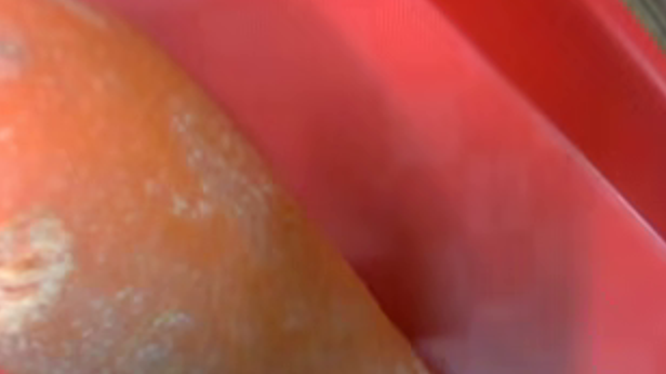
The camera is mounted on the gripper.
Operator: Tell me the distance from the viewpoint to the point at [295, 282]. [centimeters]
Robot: 7.4 cm
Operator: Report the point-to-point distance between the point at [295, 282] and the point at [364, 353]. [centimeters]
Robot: 1.5 cm
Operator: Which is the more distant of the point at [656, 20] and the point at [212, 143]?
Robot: The point at [656, 20]
